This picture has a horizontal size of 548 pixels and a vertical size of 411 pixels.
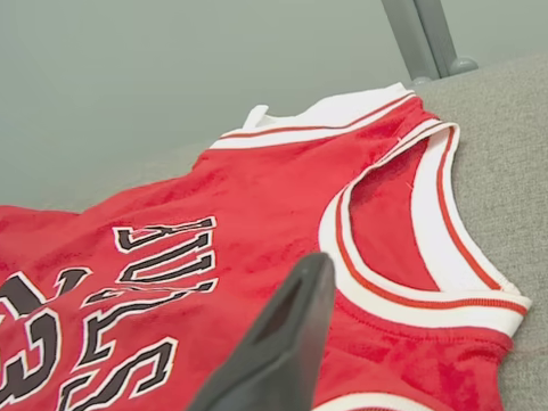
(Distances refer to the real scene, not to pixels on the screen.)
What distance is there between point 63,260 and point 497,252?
0.855 ft

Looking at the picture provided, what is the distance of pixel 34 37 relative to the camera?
84.1 cm

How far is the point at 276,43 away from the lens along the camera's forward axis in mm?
744

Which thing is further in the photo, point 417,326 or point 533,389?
point 417,326

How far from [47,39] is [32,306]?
587mm

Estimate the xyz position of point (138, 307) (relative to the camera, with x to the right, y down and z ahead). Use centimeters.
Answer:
(-6.0, 4.7, 27.8)

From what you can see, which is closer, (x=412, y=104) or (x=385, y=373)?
(x=385, y=373)

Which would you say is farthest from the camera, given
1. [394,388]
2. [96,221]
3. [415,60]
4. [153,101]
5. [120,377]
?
[153,101]

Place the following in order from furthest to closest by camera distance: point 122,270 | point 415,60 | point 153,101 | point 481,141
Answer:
point 153,101
point 415,60
point 122,270
point 481,141

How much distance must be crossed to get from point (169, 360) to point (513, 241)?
0.509 feet

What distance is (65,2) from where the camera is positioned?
79.5cm

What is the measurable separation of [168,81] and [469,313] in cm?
69.3

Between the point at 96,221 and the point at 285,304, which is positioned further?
the point at 96,221

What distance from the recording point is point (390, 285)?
0.23m

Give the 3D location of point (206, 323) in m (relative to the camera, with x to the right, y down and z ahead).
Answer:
(-0.027, 0.050, 0.251)

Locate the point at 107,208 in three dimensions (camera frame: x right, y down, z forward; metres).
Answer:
(-0.109, 0.003, 0.420)

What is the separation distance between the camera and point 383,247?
0.26 metres

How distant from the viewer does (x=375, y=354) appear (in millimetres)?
209

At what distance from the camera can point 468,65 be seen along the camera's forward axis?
0.69 metres

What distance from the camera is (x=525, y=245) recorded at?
0.22 m

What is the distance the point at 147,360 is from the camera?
263 mm

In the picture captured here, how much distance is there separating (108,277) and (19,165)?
726 mm

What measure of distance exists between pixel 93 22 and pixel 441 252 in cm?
68.6
